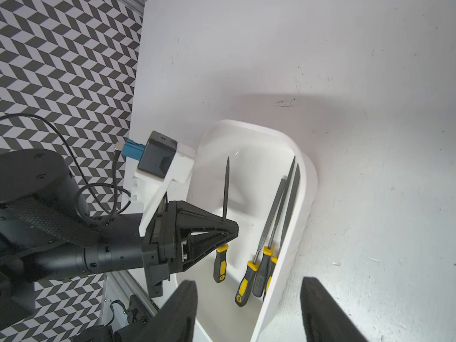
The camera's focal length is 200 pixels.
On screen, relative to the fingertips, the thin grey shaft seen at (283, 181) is higher.
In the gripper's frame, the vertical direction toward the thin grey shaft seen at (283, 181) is down.
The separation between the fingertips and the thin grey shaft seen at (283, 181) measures 0.181 m.
